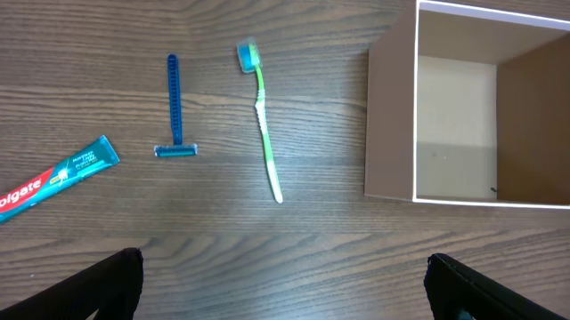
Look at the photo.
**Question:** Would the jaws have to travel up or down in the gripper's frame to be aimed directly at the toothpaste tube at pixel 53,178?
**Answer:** Go down.

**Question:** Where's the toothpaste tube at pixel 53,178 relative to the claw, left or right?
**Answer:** That's left.

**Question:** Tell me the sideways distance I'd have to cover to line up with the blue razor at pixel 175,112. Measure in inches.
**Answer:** I'd say 4.8 in to the left.

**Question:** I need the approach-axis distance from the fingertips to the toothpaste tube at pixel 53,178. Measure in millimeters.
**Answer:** 180 mm.

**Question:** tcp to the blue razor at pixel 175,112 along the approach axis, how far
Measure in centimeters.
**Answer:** About 23.6 cm.

